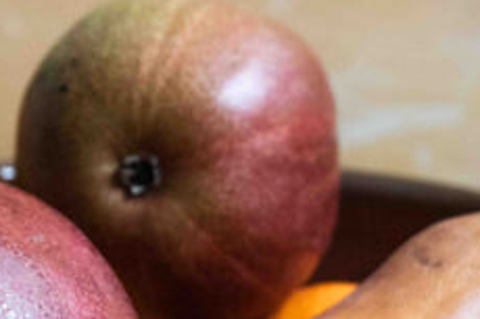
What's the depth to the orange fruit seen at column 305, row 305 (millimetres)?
513 millimetres
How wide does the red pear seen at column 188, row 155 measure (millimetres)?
68 millimetres
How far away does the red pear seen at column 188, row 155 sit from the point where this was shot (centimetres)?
48.8 centimetres
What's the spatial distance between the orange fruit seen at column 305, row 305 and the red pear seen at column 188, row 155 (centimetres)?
4.4 centimetres
